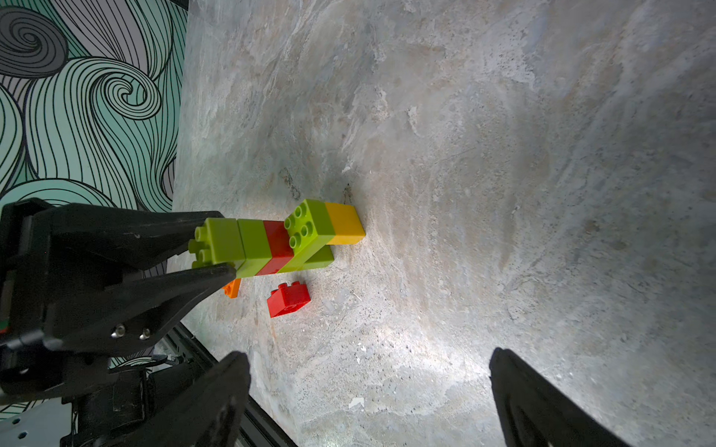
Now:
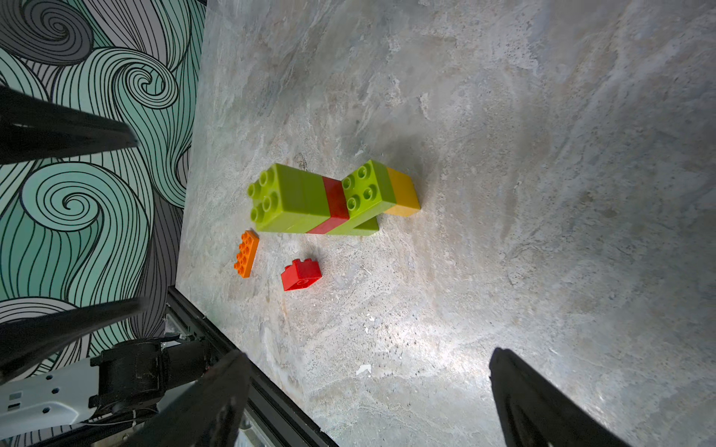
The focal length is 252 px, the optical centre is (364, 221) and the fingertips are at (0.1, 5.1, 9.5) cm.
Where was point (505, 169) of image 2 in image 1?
[501, 192]
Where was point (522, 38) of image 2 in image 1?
[516, 48]
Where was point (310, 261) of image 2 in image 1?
[298, 284]
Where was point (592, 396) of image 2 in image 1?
out of view
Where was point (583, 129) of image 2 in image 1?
[586, 150]
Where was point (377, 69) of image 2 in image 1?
[363, 79]
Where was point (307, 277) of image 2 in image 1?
[295, 303]
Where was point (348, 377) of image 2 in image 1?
[340, 410]
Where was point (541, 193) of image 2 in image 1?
[541, 220]
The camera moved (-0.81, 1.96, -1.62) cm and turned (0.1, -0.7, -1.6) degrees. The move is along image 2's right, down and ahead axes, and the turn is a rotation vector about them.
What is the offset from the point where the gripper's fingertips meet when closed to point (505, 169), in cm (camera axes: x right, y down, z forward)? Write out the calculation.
In image 1: (501, 192)
Lens distortion: small
With the camera's turn undone = (501, 192) rotated by (-0.1, 0.7, 1.6) degrees = (506, 196)
Shift in y = 196 - 169 = 27 px
Pixels from centre = 196 - 221 = -25 px
Depth = (focal length · move down - pixels from centre · move ahead) / shift = (252 · 1.96 - (-25) · (-1.62)) / 27 = (493.92 - 40.5) / 27 = 453.42 / 27 = 16.8 cm
Right of the camera ≈ 9.4 cm
Down from the camera ≈ -3.2 cm
Offset = (right, down, depth) - fingertips = (9.4, -3.2, 16.8) - (0.1, 5.1, 9.5) = (9.3, -8.3, 7.3) cm
Between the fingers? no
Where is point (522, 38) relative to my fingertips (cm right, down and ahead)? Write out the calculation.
In image 1: (516, 48)
Lens distortion: small, but non-square pixels can throw off triangulation
Depth ≈ 17.4 cm
Right of the camera ≈ 10.9 cm
Down from the camera ≈ -11.8 cm
Offset = (right, down, depth) - fingertips = (10.9, -11.8, 17.4) - (0.1, 5.1, 9.5) = (10.8, -16.9, 7.9) cm
Between the fingers? no
